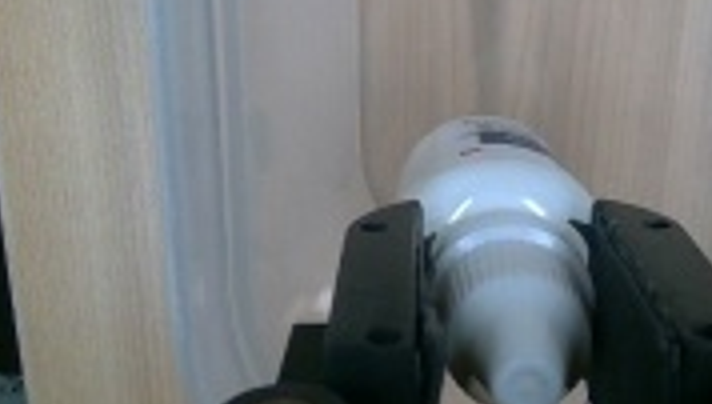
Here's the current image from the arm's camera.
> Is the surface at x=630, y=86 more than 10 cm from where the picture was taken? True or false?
True.
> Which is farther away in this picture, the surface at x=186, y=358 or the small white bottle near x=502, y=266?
The surface at x=186, y=358.
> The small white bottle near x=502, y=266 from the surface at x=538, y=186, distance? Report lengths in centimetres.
1.8 cm.
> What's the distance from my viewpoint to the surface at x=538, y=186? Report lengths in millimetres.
107 mm.
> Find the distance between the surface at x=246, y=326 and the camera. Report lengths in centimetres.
21.6 cm.
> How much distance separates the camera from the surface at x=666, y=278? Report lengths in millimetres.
82 mm.
